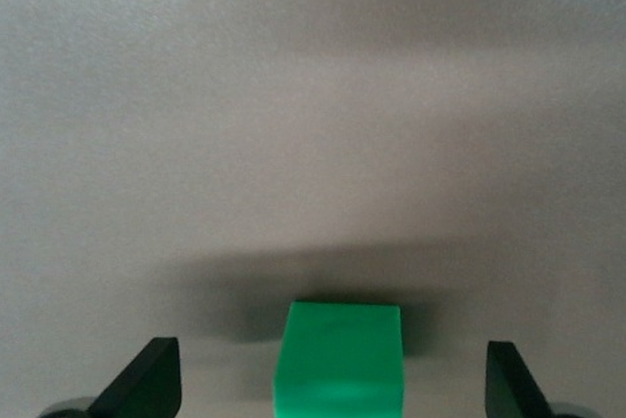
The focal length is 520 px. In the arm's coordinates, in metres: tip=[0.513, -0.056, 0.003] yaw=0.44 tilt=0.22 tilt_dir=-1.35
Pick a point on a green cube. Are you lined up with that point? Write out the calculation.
Green cube: at (340, 407)
Spot straight below the gripper: (334, 373)
Offset right in the image ≈ 0.006 m
Offset up in the image ≈ 0.012 m (as if seen from straight overhead; perspective puts the point's pixel below the landing spot)
Image right, in the arm's axes = (cos(yaw), sin(yaw)) = (cos(0.44), sin(0.44)) = (0.905, 0.426)
Image up, in the arm's axes = (-sin(yaw), cos(yaw)) = (-0.426, 0.905)
Move = offset right × image right + offset up × image up = 0.006 × (0.905, 0.426) + 0.012 × (-0.426, 0.905) = (0.000, 0.013) m
Target = tip + move = (0.513, -0.056) + (0.000, 0.013) = (0.513, -0.043) m
Length of the move = √(0.000² + 0.013²) = 0.013 m
Lined up (within 0.02 m)? 0.013 < 0.02, so yes
